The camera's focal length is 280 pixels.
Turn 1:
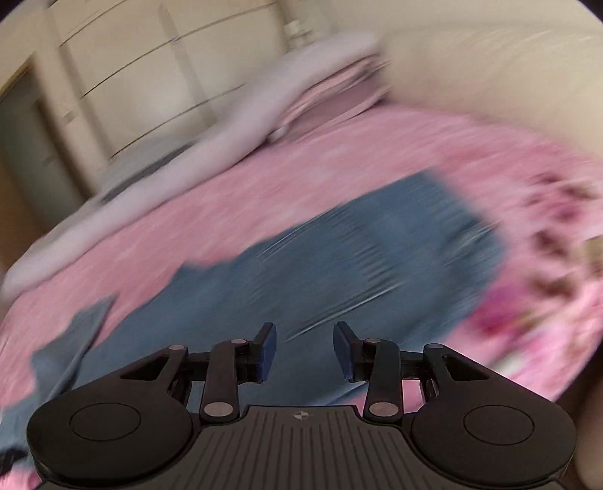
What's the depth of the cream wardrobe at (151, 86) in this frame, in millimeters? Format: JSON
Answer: {"answer_mm": 1594}
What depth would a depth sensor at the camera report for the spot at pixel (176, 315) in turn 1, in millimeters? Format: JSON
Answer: {"answer_mm": 315}
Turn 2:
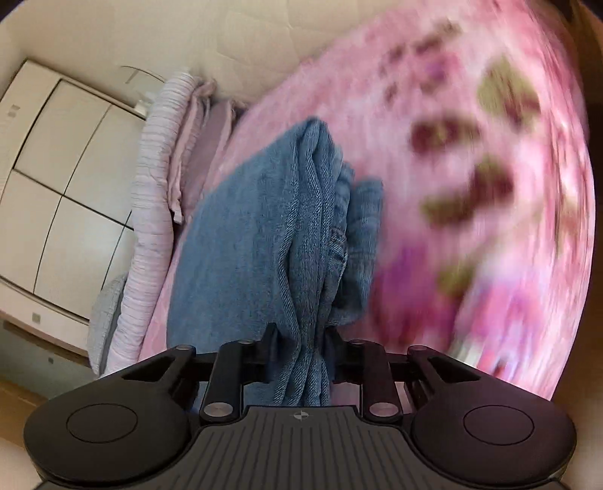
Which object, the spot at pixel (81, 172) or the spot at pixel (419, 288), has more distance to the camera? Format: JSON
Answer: {"answer": "spot at pixel (81, 172)"}
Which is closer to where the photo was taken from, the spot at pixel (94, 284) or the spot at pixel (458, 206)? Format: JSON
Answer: {"answer": "spot at pixel (458, 206)"}
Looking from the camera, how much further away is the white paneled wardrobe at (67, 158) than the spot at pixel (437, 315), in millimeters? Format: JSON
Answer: {"answer_mm": 1355}
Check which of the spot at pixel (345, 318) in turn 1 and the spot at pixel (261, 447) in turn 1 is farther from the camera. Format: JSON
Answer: {"answer": "spot at pixel (345, 318) in turn 1"}
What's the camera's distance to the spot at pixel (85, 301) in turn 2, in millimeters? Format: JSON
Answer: {"answer_mm": 1742}
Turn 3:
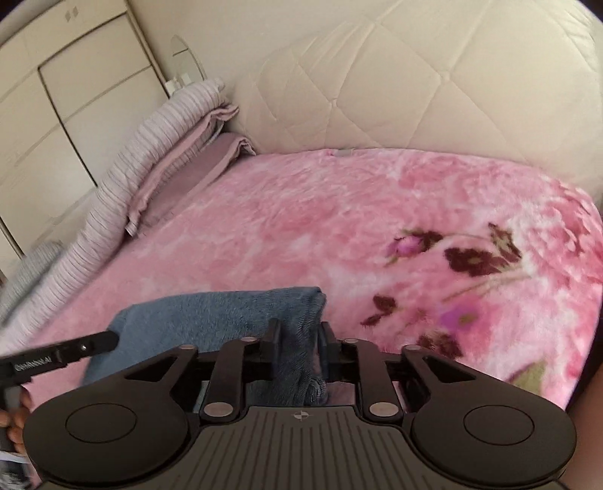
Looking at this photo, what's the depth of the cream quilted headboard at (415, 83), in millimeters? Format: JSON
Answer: {"answer_mm": 294}
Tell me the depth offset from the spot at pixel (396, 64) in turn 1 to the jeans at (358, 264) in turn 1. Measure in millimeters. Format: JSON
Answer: {"answer_mm": -452}
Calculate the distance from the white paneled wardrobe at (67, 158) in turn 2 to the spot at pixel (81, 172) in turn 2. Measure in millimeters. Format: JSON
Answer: {"answer_mm": 192}
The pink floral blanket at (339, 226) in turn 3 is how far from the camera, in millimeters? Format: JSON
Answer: {"answer_mm": 295}
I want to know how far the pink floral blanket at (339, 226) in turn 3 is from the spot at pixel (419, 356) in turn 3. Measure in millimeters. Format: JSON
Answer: {"answer_mm": 226}
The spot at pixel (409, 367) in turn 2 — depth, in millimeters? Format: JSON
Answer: {"answer_mm": 81}
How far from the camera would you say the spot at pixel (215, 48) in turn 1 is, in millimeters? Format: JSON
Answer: {"answer_mm": 1584}
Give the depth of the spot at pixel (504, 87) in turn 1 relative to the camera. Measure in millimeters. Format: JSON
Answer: {"answer_mm": 394}
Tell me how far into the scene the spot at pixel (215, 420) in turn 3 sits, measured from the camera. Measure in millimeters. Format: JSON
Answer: {"answer_mm": 52}
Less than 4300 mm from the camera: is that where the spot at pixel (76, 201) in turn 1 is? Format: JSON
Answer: {"answer": true}
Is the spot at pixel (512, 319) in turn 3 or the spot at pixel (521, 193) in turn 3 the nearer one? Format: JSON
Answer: {"answer": "spot at pixel (512, 319) in turn 3"}
